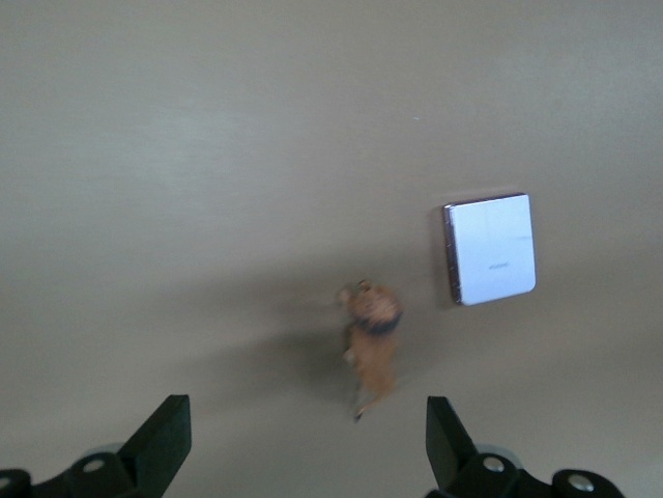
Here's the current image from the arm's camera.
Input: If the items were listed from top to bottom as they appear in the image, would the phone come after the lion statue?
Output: no
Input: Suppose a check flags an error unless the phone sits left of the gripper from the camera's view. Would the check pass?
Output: no
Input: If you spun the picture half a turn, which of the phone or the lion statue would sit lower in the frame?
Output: the phone
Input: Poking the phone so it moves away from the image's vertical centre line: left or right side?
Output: left
